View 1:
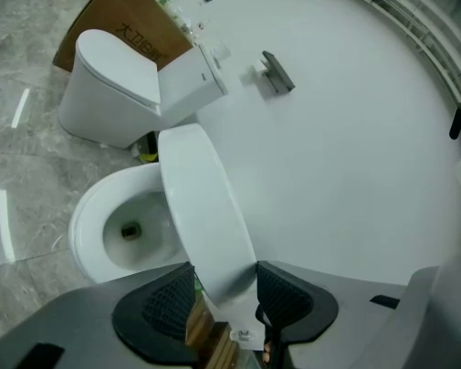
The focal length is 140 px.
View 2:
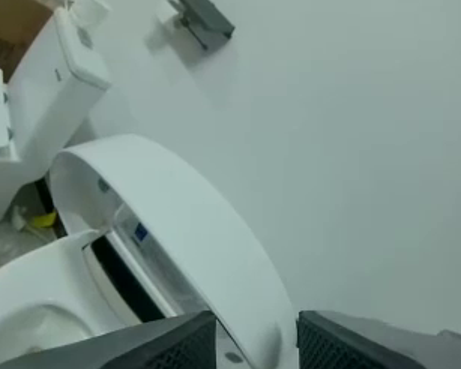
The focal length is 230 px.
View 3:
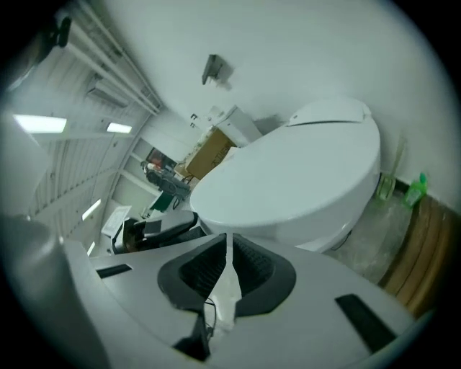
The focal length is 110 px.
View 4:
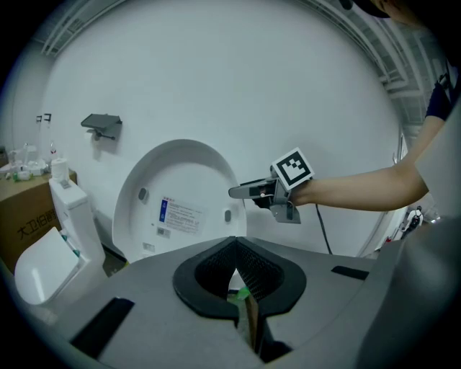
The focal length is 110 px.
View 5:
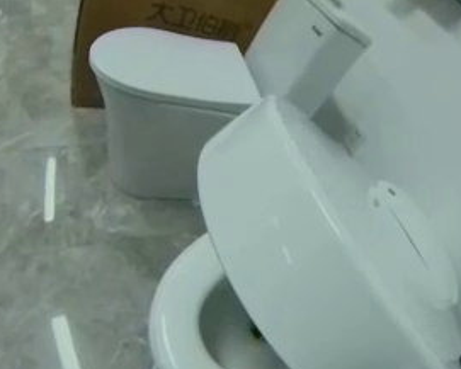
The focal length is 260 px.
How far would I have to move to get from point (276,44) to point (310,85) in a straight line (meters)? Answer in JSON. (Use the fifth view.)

{"value_m": 0.184}

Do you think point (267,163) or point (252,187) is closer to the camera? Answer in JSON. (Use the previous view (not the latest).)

{"value": "point (252,187)"}

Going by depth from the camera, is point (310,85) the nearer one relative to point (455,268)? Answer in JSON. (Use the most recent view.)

{"value": false}

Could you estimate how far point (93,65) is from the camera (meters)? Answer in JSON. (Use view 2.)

{"value_m": 0.518}

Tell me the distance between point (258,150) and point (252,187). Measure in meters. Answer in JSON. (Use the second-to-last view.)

{"value_m": 0.241}

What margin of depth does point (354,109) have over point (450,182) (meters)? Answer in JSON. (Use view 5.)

{"value_m": 0.315}

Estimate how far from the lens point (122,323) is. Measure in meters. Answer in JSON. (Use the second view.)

{"value_m": 0.409}

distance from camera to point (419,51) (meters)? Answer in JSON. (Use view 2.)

{"value_m": 0.456}

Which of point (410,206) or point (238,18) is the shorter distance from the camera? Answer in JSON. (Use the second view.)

{"value": "point (410,206)"}

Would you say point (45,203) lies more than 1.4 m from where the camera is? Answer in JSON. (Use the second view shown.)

{"value": false}

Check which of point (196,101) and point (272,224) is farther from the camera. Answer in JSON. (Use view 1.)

{"value": "point (272,224)"}

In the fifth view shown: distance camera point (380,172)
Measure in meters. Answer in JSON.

{"value_m": 0.708}

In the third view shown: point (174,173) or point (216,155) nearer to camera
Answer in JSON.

{"value": "point (216,155)"}

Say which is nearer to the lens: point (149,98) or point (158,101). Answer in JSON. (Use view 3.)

{"value": "point (149,98)"}

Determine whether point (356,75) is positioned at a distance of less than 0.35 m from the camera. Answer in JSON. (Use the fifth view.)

{"value": false}

